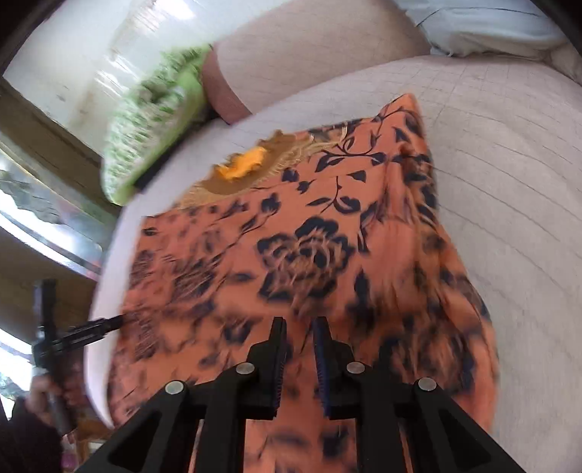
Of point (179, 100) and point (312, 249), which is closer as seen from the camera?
point (312, 249)

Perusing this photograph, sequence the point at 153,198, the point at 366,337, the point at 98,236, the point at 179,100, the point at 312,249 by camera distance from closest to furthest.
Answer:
the point at 366,337 < the point at 312,249 < the point at 179,100 < the point at 153,198 < the point at 98,236

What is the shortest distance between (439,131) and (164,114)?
479 millimetres

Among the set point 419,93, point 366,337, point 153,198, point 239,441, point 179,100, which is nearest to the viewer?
point 239,441

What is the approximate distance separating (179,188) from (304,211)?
1.316 ft

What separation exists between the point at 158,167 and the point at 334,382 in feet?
2.256

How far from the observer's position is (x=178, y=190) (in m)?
0.478

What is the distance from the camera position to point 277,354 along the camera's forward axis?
0.083m

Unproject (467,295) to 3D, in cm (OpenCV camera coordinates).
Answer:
(9.8, 3.0, 10.0)

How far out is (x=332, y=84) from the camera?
37.0cm

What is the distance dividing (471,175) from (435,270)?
109 mm

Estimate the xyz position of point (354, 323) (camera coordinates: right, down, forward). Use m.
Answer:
(0.036, 0.049, 0.124)

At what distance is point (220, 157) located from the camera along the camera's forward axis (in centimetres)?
44.4

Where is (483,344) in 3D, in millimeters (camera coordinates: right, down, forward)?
(100, 53, 80)

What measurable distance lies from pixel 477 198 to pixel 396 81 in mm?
247

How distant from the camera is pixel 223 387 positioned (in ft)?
0.201

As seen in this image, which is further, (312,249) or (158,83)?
(158,83)

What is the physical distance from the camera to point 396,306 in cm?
11.4

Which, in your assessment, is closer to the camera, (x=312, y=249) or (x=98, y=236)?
(x=312, y=249)

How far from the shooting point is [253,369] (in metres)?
0.071

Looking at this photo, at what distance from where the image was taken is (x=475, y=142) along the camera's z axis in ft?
0.520

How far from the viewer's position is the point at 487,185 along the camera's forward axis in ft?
0.453

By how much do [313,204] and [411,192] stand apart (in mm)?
78
